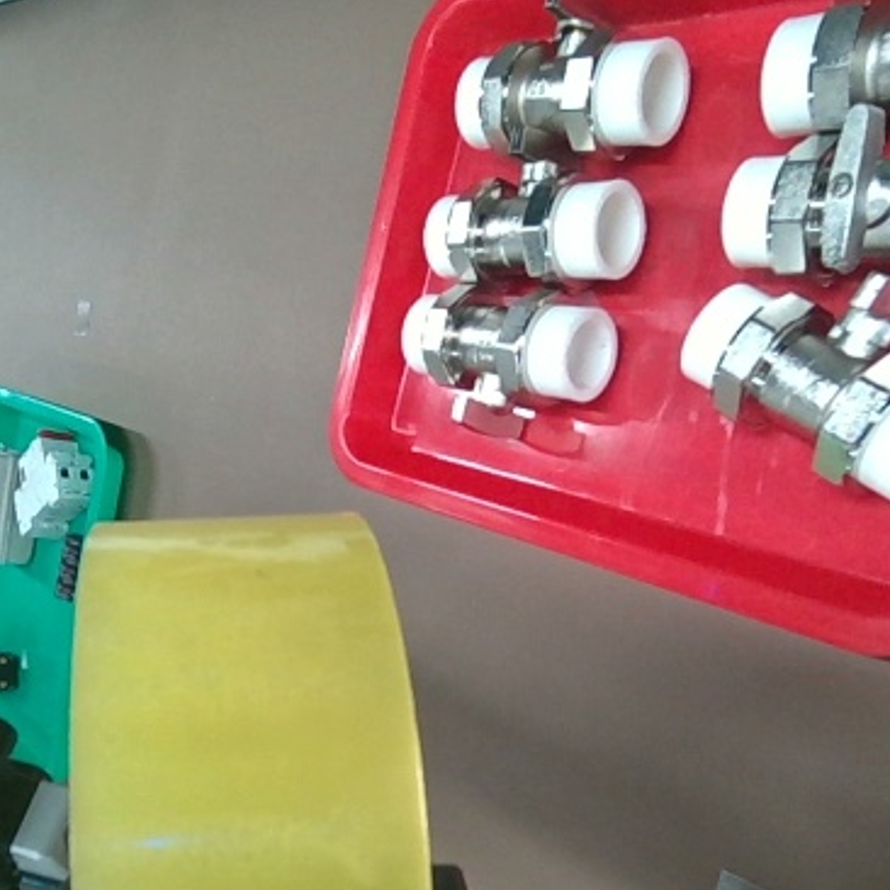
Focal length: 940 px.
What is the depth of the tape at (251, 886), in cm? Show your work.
Real size ≈ 4.9 cm
Opposite edges: (72, 834), (425, 821)
Size in pixels = √((425 − 72)² + (834 − 821)²) = 353 px
Depth = focal length × real size ÷ size in pixels = 940 × 4.9 ÷ 353 = 13.0 cm
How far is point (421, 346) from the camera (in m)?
0.462
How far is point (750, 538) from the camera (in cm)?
38.3
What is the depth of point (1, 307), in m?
0.931
